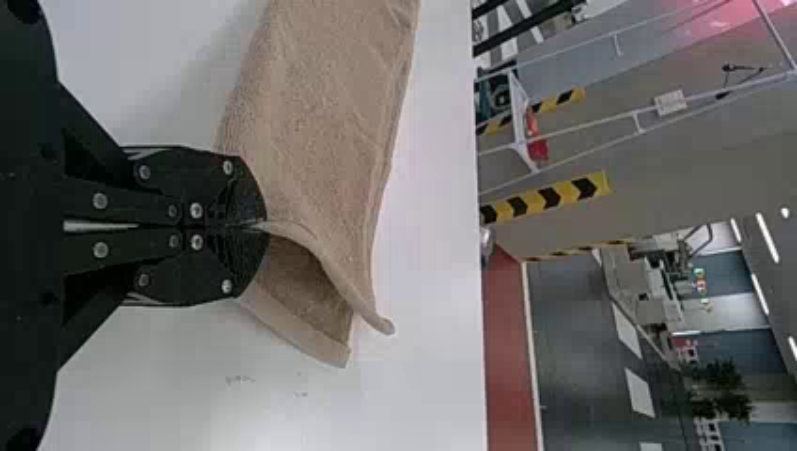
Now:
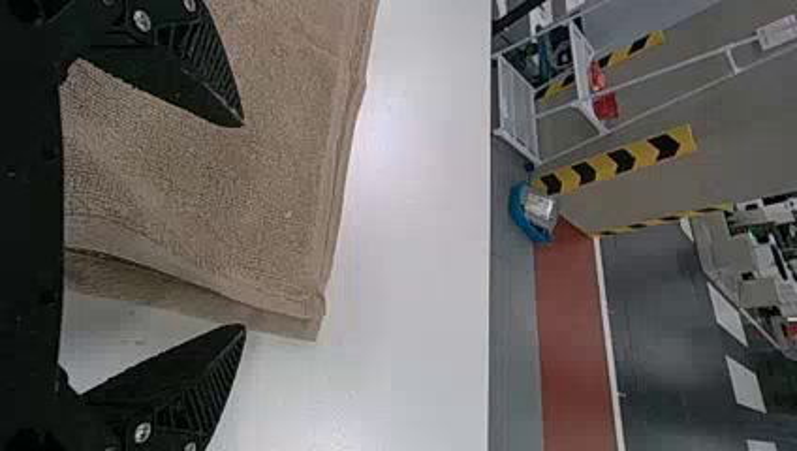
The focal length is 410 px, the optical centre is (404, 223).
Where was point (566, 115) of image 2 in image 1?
[504, 154]
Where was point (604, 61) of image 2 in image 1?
[536, 107]
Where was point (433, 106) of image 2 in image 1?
[445, 187]
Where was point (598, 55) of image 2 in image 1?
[531, 102]
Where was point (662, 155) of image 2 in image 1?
[583, 195]
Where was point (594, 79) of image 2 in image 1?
[529, 124]
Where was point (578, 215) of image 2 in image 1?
[509, 243]
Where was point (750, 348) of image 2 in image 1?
[644, 360]
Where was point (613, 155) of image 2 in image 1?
[543, 192]
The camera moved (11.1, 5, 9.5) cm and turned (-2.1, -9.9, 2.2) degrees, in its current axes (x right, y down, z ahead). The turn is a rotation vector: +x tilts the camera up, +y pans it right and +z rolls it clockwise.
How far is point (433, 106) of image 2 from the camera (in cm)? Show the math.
In image 1: (445, 187)
Lens distortion: small
Without the rotation = (445, 187) rotated by (2.1, 9.9, -2.2) degrees = (517, 167)
Parallax in x = 517 − 433 = 84 px
Pixels from centre = 517 − 404 = 113 px
Depth = (focal length × move right − pixels from centre × move ahead) / parallax = (410 × 11.1 − 113 × 9.5) / 84 = (4551 − 1073.5) / 84 = 3477.5 / 84 = 41.4 cm
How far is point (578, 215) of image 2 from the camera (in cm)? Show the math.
In image 1: (509, 243)
Lens distortion: small
Without the rotation = (509, 243) rotated by (2.1, 9.9, -2.2) degrees = (589, 223)
Parallax in x = 589 − 578 = 11 px
Pixels from centre = 589 − 404 = 185 px
Depth = (focal length × move right − pixels from centre × move ahead) / parallax = (410 × 11.1 − 185 × 9.5) / 11 = (4551 − 1757.5) / 11 = 2793.5 / 11 = 254.0 cm
